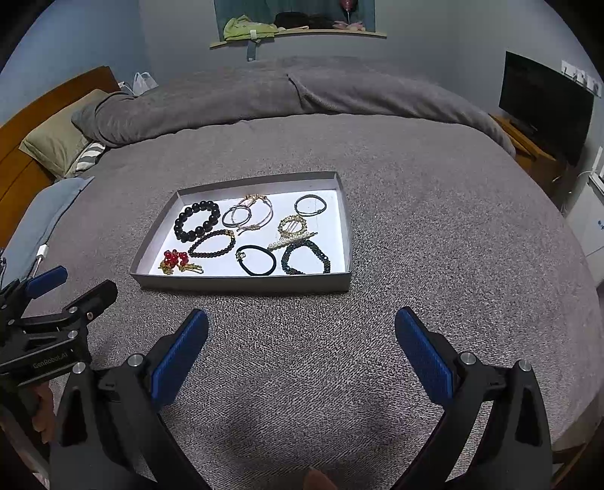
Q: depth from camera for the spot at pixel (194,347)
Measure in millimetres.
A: 92 mm or so.
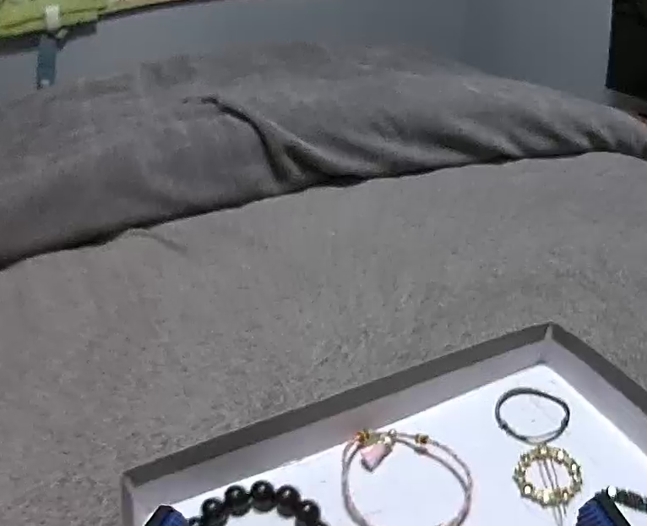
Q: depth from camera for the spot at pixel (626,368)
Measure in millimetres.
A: 332 mm or so.
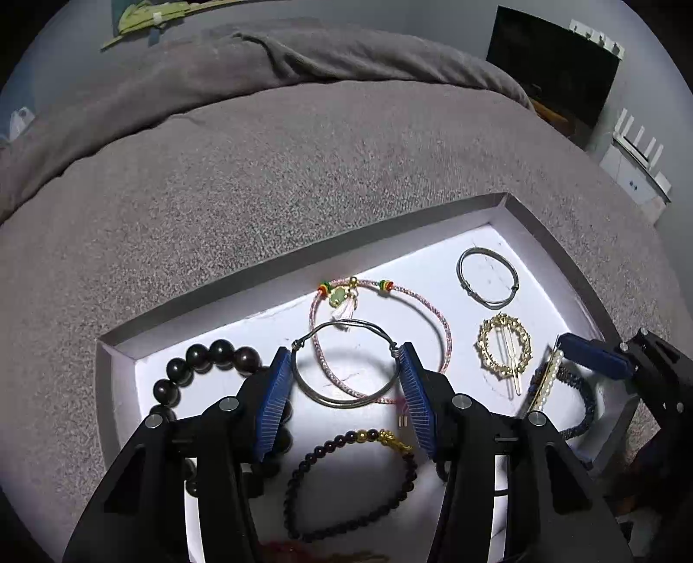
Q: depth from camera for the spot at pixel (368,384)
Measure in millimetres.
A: 130 mm or so.
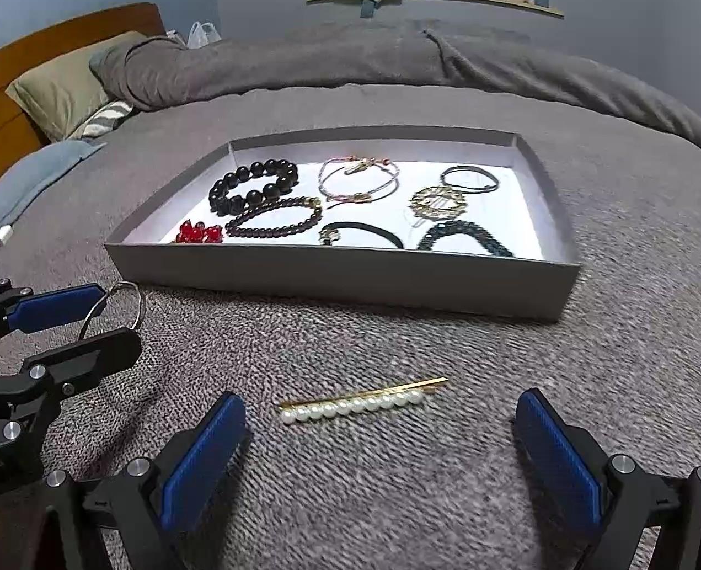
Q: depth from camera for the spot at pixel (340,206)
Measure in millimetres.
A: 251 mm or so.
